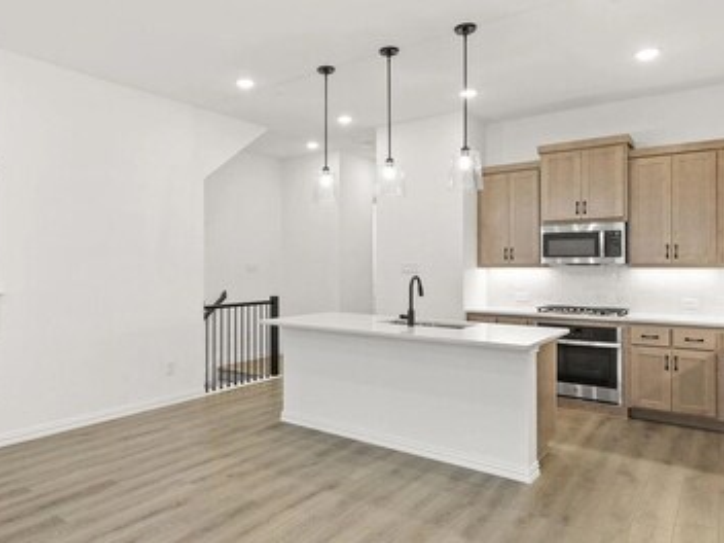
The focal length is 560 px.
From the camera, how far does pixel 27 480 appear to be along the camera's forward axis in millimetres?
3239

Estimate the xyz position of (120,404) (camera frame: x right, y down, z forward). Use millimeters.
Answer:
(-2127, 1163, 4737)

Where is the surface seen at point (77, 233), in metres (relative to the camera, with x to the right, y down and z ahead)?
(-2.34, -0.31, 4.39)

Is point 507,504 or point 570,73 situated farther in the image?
point 570,73

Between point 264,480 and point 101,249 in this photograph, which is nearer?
point 264,480

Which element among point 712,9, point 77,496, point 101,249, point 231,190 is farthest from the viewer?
point 231,190

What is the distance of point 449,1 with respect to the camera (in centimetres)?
343

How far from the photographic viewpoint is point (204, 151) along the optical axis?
219 inches

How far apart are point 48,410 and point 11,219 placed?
4.98ft

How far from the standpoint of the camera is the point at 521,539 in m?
2.78

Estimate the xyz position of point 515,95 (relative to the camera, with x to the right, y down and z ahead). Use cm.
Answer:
(137, -161, 534)

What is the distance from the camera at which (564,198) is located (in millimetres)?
5580

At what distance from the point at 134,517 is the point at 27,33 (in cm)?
323

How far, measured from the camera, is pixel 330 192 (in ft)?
14.1

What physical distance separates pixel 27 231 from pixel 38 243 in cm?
12

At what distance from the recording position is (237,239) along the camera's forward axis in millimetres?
7660

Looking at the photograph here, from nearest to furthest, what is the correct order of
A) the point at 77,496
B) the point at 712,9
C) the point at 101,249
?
1. the point at 77,496
2. the point at 712,9
3. the point at 101,249

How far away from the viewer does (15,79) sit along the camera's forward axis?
3977 mm

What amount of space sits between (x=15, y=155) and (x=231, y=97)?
1.99 metres

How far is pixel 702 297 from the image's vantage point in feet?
17.7

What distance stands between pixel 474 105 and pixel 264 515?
4.25 metres

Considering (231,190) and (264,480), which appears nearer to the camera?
(264,480)

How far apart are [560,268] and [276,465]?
3.68 metres
